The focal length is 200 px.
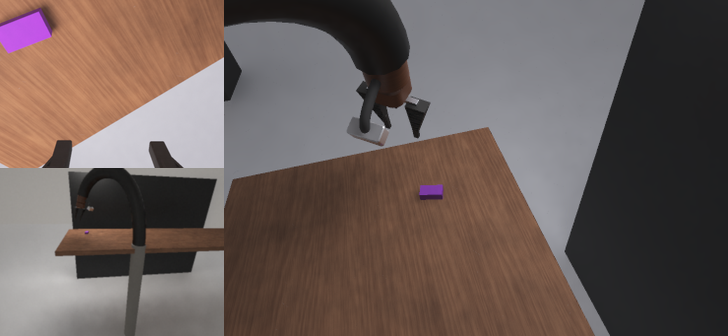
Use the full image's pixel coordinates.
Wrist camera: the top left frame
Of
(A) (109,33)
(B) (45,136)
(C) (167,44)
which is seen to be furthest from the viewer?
(B) (45,136)

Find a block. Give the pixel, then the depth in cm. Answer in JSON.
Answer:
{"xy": [23, 30], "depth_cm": 16.9}

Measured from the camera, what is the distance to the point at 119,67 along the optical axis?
0.747 feet

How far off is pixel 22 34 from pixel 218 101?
1544mm

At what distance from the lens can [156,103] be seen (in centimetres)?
135.0

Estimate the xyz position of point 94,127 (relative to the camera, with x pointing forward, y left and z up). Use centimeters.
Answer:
(27.4, 2.5, -5.9)

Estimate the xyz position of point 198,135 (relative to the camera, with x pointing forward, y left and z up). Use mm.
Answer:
(1641, -681, -407)

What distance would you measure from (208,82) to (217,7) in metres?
1.237

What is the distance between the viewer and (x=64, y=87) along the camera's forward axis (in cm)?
22.8

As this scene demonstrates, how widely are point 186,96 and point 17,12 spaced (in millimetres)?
1341

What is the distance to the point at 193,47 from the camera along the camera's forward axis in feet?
0.762

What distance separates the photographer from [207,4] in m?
0.206

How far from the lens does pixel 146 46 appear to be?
0.719 feet

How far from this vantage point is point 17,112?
0.234 meters

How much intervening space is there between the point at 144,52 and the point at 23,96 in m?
0.146

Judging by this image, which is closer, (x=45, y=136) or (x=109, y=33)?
(x=109, y=33)

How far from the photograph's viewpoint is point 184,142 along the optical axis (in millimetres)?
1657

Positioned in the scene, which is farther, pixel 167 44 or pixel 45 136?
pixel 45 136
